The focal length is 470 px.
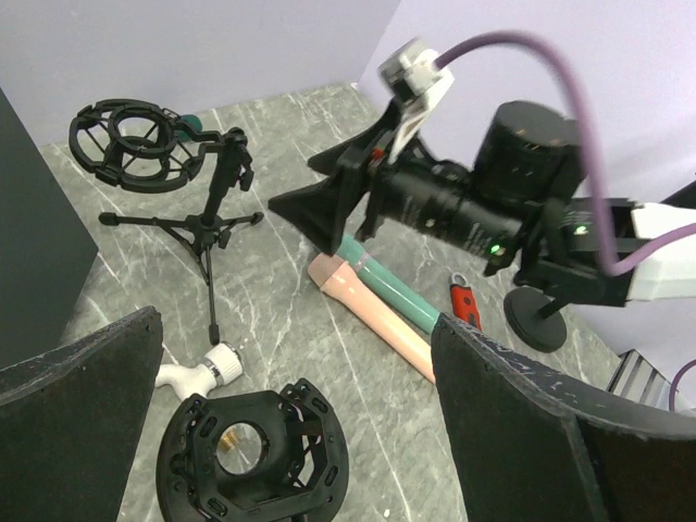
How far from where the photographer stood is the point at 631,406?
3.24 inches

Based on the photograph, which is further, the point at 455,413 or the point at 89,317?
the point at 89,317

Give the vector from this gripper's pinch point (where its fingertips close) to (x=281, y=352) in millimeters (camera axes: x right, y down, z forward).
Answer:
(-60, 85, 377)

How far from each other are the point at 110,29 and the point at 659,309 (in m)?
0.872

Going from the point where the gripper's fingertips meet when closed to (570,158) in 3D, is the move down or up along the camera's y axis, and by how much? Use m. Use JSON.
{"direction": "up", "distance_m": 0.087}

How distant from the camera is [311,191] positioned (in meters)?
0.393

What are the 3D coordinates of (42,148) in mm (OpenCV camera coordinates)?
(-369, -136, 539)

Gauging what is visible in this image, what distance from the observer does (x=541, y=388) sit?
0.088 m

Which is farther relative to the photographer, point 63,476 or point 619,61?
point 619,61

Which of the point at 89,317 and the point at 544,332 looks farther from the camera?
the point at 544,332

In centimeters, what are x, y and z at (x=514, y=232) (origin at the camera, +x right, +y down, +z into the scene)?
(12.5, -2.2, 36.4)

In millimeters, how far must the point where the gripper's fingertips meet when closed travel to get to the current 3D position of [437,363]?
45

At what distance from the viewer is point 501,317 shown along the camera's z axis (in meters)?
0.728

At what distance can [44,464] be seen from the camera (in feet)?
0.260

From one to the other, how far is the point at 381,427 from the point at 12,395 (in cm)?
49.1

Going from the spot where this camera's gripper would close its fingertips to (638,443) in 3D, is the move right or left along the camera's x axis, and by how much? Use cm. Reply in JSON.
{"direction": "right", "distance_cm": 5.1}

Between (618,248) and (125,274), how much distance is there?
0.460 metres

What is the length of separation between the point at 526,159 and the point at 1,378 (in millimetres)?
317

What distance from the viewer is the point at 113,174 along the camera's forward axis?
1.097 feet

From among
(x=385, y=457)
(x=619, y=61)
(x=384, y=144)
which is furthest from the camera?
(x=619, y=61)

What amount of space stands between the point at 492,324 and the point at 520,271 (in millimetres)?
356

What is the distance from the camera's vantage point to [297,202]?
408 mm

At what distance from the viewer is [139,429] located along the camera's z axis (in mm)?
127

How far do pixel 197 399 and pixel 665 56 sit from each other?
2.375ft

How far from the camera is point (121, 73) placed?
21.77 inches

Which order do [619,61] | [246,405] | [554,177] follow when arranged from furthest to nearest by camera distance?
[619,61], [554,177], [246,405]

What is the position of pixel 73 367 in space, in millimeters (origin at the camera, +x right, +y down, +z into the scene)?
(-56, 21, 91)
